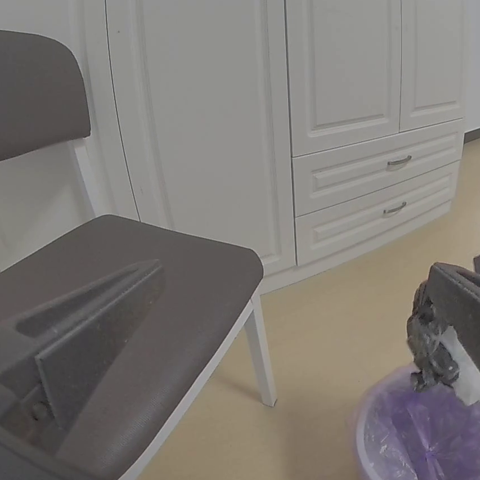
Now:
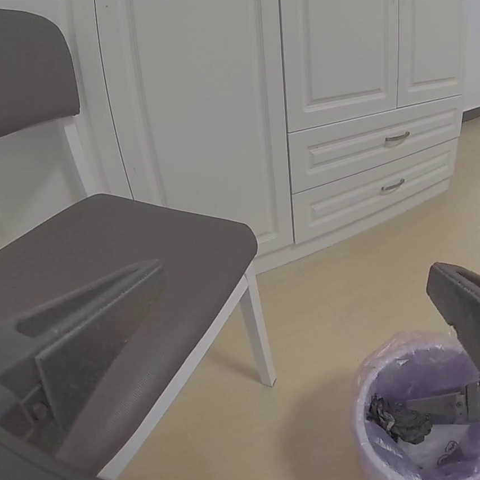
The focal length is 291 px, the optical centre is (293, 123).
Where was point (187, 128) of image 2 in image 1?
[194, 152]
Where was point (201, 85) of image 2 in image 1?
[208, 110]
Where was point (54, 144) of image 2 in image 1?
[64, 165]
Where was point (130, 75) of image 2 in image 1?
[140, 99]
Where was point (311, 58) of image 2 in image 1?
[316, 85]
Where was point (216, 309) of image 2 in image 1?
[225, 332]
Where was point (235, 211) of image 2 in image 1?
[239, 233]
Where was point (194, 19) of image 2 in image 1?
[203, 46]
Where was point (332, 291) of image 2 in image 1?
[334, 313]
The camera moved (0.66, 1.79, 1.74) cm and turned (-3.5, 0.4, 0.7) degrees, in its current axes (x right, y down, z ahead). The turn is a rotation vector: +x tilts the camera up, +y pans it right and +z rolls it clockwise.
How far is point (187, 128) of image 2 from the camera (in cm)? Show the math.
Match in image 1: (194, 152)
Lens distortion: small
With the camera's turn undone = (194, 152) rotated by (3.5, -0.4, -0.7) degrees = (192, 135)
Parallax in y = 135 - 128 = 7 px, too small to triangulate
Depth: about 63.3 cm
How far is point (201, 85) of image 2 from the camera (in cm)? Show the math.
Match in image 1: (208, 110)
Lens distortion: small
With the camera's turn undone = (208, 110) rotated by (3.5, -0.4, -0.7) degrees = (205, 93)
Parallax in y = 93 - 85 = 8 px, too small to triangulate
Depth: about 62.5 cm
